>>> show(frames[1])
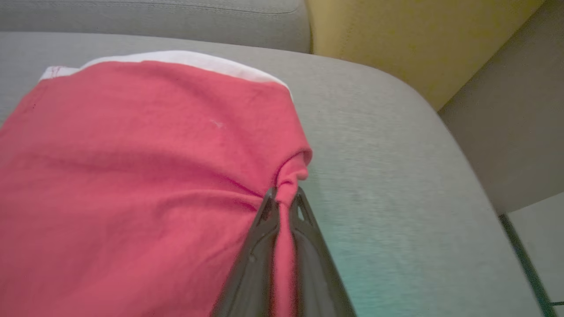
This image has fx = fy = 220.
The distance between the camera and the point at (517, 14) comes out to three hundred millimetres.
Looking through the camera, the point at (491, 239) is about one hundred sixty-eight millimetres away.
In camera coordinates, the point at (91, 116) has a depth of one hundred thirty-nine millimetres.
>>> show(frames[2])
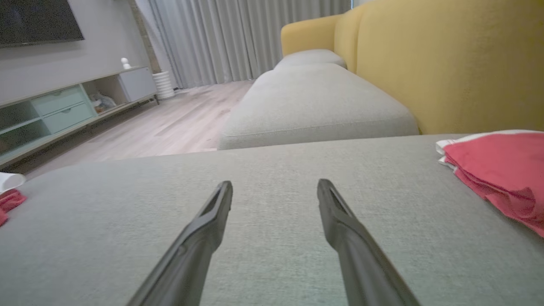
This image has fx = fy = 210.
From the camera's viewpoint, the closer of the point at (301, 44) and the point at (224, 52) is the point at (301, 44).
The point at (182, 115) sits two thousand two hundred twenty-three millimetres from the camera.
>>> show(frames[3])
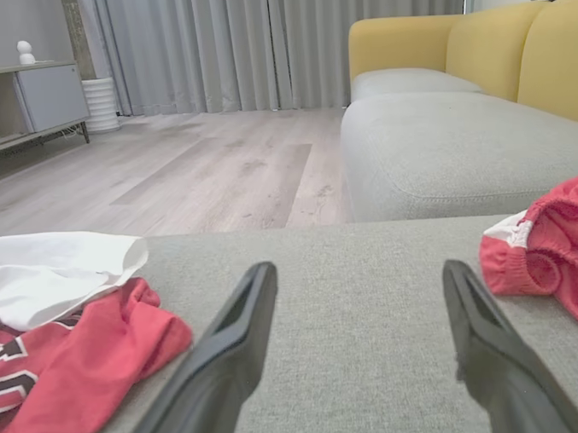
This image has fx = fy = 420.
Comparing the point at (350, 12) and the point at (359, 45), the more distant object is the point at (350, 12).
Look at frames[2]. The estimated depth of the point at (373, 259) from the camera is sixty-four millimetres.
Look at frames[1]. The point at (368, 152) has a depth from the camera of one hundred eighty-one millimetres.
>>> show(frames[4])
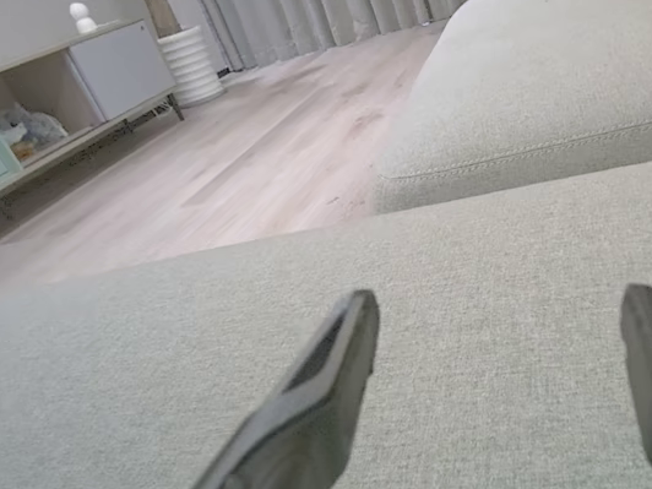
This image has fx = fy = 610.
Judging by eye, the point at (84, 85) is two thousand seven hundred sixty millimetres from the camera.
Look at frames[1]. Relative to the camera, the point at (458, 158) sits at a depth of two hundred fourteen millimetres.
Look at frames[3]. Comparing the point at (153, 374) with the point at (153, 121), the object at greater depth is the point at (153, 121).
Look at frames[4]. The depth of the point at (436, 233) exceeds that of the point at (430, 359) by one hundred seventeen millimetres.
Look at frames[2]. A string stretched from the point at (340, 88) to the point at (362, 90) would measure seventy-six millimetres.
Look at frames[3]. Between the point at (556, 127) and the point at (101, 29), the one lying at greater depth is the point at (101, 29).
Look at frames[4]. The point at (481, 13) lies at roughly one thousand one hundred thirty-two millimetres from the camera.
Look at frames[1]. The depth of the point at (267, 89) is one hundred seventy millimetres.
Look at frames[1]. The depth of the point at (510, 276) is one hundred fifty-two millimetres.
